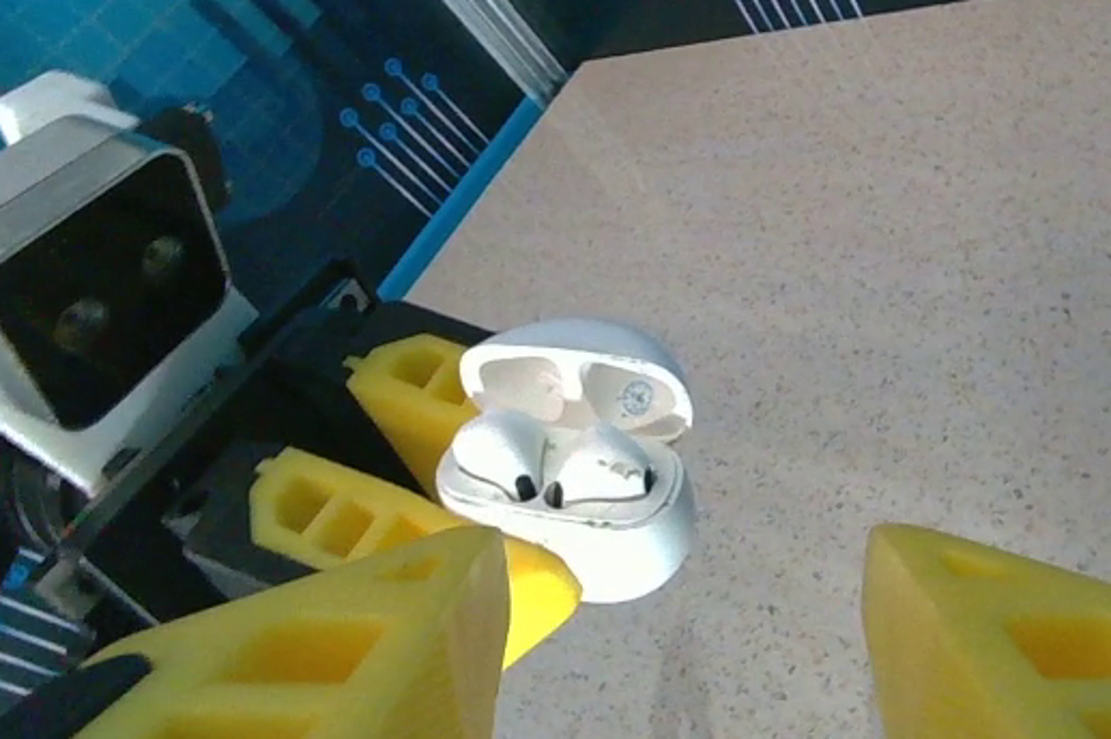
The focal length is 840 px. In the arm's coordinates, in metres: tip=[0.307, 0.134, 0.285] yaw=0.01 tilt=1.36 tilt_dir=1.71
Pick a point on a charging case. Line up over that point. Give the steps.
Charging case: at (628, 542)
Where the gripper would land: below the picture
Offset right in the picture ≈ -0.031 m
Offset up in the picture ≈ 0.029 m
Picture right, in the arm's axes = (cos(yaw), sin(yaw)) = (cos(0.01), sin(0.01)) = (1.000, 0.010)
Picture up, in the arm's axes = (-sin(yaw), cos(yaw)) = (-0.010, 1.000)
Move = offset right × picture right + offset up × picture up = -0.031 × (1.000, 0.010) + 0.029 × (-0.010, 1.000) = (-0.031, 0.029) m
New position = tip + move = (0.307, 0.134) + (-0.031, 0.029) = (0.276, 0.163) m
Distance to move = √((-0.031)² + 0.029²) = 0.042 m
Lined up before moving (within 0.02 m)? 0.042 ≥ 0.02, so no
